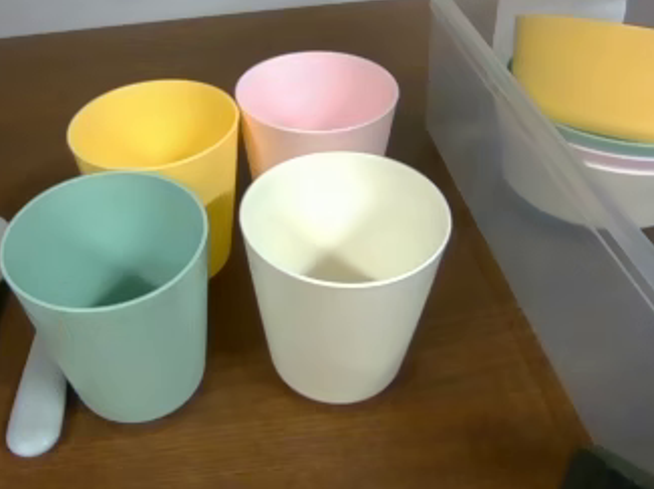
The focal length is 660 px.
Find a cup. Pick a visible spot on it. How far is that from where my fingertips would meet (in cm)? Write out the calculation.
Where the fingertips would meet: at (247, 484), depth ≈ 9.5 cm
Cup: at (343, 218), depth ≈ 27.8 cm
Ahead = object depth - fingertip depth = 27.8 - 9.5 = 18.3 cm
Right of the fingertips ≈ 3.9 cm
Down from the fingertips ≈ -4.9 cm
Total distance = sqrt(ahead^2 + right^2 + down^2) = sqrt(18.3^2 + 3.9^2 + (-4.9)^2) = 19.3 cm
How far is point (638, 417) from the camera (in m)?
0.22
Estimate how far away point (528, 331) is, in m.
0.30
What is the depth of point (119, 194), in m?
0.27
